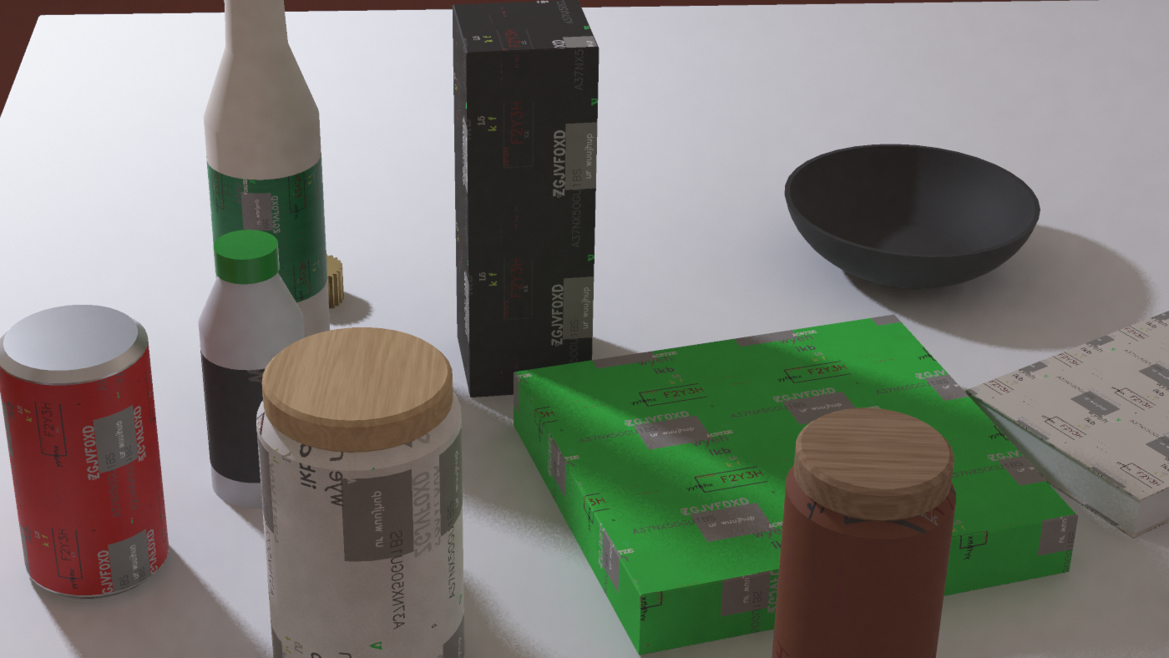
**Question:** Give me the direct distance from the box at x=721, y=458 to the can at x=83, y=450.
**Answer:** 29.9 centimeters

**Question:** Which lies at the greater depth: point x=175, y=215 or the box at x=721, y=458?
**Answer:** point x=175, y=215

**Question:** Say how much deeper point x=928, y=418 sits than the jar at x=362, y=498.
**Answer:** 21.4 centimeters

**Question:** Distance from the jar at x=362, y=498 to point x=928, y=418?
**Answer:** 33.7 centimeters

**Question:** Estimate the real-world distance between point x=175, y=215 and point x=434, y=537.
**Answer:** 50.4 centimeters

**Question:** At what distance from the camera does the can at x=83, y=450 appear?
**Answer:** 90.9 centimeters

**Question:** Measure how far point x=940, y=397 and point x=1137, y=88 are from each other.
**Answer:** 52.5 centimeters

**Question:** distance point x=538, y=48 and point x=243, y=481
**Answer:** 25.5 centimeters

